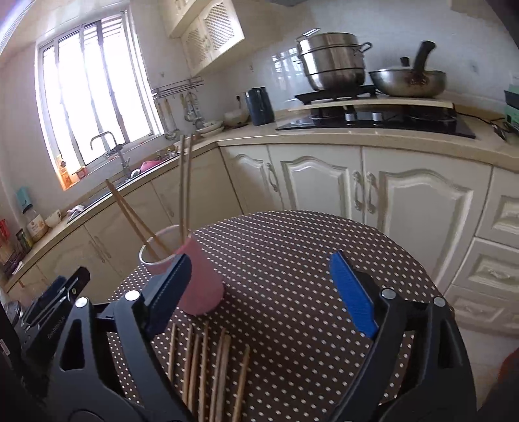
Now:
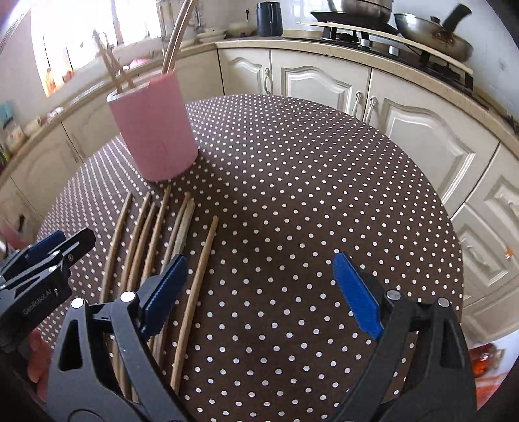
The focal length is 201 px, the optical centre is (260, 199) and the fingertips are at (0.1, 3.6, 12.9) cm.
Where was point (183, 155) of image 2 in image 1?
[212, 292]
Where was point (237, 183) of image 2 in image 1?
[259, 316]
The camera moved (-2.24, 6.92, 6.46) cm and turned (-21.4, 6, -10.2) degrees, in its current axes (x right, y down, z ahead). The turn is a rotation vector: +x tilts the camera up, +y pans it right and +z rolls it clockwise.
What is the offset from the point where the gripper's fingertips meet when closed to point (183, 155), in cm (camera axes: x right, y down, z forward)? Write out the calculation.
Match in image 1: (212, 292)
Lens distortion: too large to triangulate
Depth by eye ≈ 20.8 cm
Right of the camera ≈ -8.7 cm
Down from the camera ≈ -5.0 cm
Offset = (right, down, depth) − fingertips = (-8.7, -5.0, 20.8) − (0.1, 3.6, 12.9) = (-8.8, -8.6, 7.9) cm
Between the fingers? no
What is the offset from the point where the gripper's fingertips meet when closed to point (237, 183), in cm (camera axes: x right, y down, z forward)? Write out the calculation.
Match in image 1: (259, 316)
Lens distortion: too large to triangulate
Depth by eye ≈ 19.9 cm
Right of the camera = (x − centre x) × depth ÷ focal length = (237 − 260) × 19.9 ÷ 201 = -2.3 cm
Down from the camera = (y − centre y) × depth ÷ focal length = (183 − 199) × 19.9 ÷ 201 = -1.6 cm
Offset = (right, down, depth) − fingertips = (-2.3, -1.6, 19.9) − (0.1, 3.6, 12.9) = (-2.4, -5.2, 7.0) cm
Between the fingers? no
